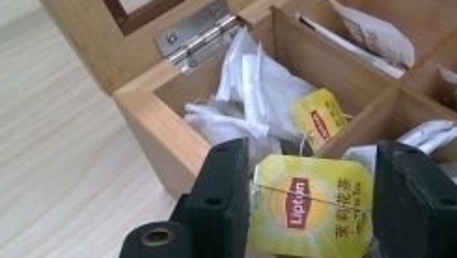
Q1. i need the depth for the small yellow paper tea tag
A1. 0.10 metres

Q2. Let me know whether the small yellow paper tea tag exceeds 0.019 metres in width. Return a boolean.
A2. true

